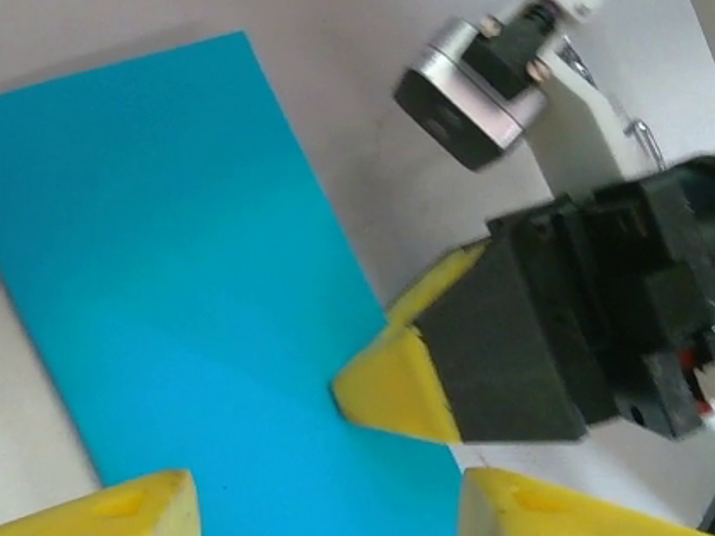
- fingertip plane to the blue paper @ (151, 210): 11.3 cm.
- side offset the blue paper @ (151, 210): 5.1 cm to the left.
